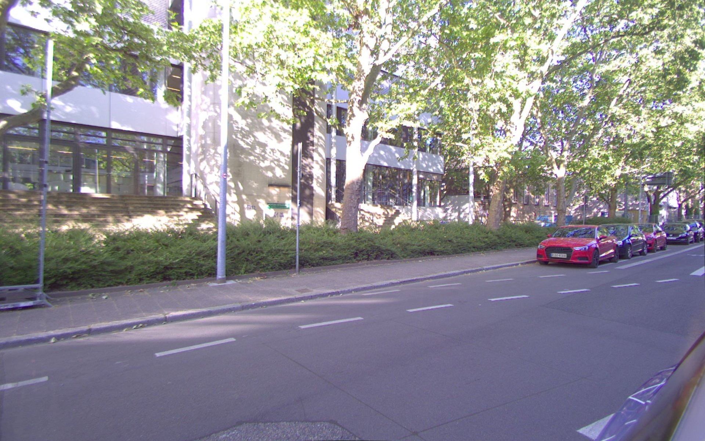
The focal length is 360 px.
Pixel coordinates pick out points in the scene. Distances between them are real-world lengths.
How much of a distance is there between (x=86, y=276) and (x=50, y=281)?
0.52 m

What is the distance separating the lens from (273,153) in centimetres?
1787

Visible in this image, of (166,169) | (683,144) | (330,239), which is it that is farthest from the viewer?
(683,144)

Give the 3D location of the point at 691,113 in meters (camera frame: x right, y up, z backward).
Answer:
(25.05, 7.20, -26.57)

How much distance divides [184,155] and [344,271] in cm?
1043

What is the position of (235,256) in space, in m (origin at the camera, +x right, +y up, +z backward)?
(-2.76, -0.95, -8.93)

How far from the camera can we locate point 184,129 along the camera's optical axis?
16.2 m

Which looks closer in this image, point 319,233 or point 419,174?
point 319,233

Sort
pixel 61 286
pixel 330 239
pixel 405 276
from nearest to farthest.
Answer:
1. pixel 61 286
2. pixel 405 276
3. pixel 330 239

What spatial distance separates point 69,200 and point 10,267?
26.8 ft

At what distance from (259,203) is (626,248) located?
15982mm

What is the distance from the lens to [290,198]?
1848cm

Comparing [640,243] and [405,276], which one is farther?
[640,243]

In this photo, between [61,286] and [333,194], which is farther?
[333,194]

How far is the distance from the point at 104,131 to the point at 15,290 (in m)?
15.0

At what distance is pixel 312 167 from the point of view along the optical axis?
19.4m

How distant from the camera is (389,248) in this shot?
1170cm

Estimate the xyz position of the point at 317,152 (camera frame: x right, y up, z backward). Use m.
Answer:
(-1.64, 3.30, -19.55)

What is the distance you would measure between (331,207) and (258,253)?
11981 millimetres

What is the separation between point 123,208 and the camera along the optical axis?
44.9 feet

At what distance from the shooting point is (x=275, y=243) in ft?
31.8

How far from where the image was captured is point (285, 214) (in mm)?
18347

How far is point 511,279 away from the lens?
9.53m
